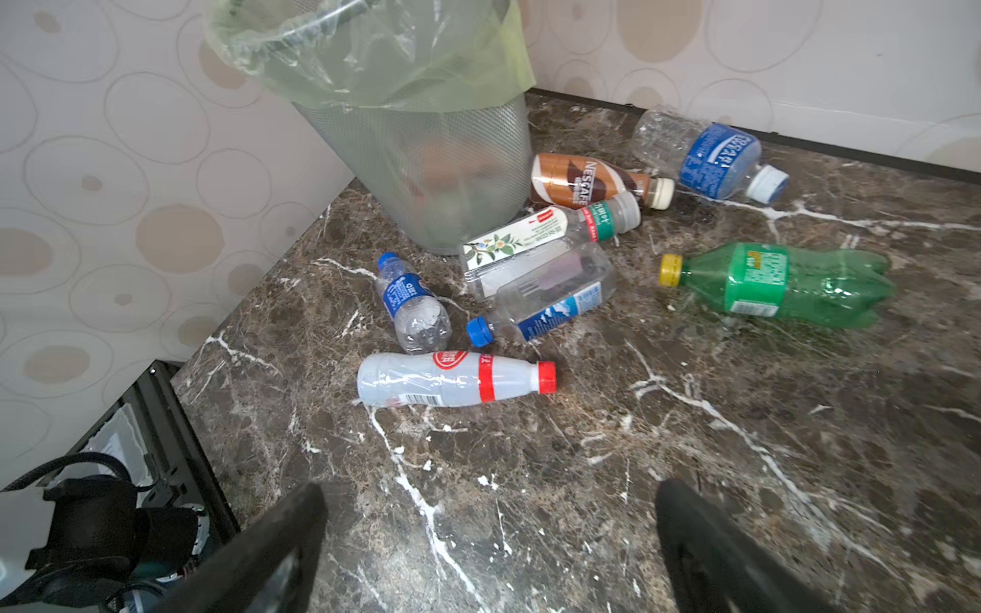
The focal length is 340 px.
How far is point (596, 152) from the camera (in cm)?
48.4
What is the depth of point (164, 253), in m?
0.521
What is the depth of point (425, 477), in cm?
35.6
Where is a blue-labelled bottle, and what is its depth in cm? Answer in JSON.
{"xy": [420, 317], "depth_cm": 37.6}
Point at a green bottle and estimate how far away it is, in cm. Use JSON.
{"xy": [822, 288], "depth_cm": 27.5}
